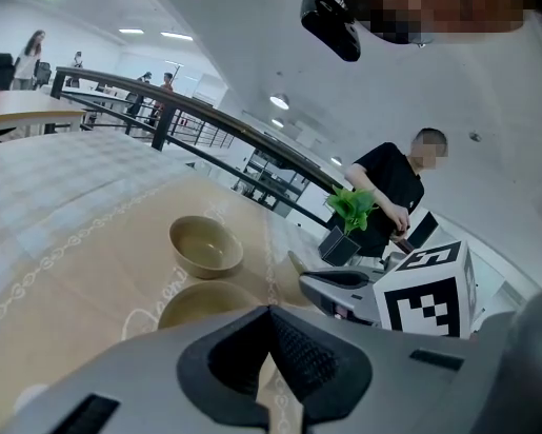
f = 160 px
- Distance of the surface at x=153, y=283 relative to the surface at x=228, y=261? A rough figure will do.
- 11 cm
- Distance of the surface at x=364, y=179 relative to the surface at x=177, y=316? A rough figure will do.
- 83 cm
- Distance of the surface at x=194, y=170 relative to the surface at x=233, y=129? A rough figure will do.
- 31 cm
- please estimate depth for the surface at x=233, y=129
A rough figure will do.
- Depth: 71 cm.
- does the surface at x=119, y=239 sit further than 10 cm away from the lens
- yes
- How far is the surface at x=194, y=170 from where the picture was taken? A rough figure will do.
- Its depth is about 56 cm.
